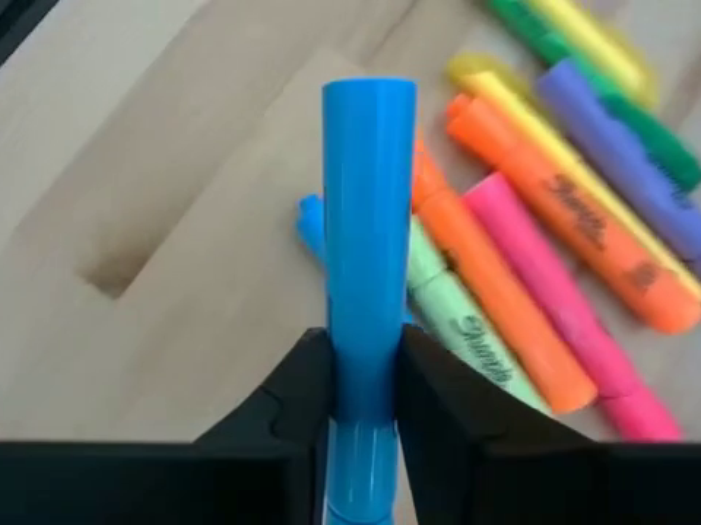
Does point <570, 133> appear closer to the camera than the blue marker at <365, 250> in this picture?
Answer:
No.
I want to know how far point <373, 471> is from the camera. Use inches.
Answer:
3.9 inches.
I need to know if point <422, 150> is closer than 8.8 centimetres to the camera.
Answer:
No.
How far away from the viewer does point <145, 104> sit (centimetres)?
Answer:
19.2 centimetres.
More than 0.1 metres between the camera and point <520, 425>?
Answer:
No.
